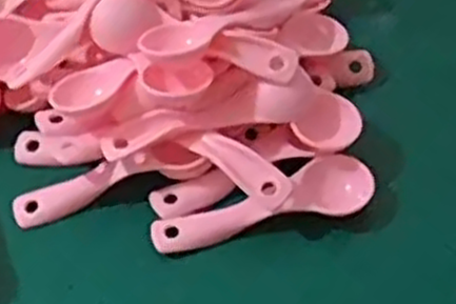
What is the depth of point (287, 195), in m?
0.41
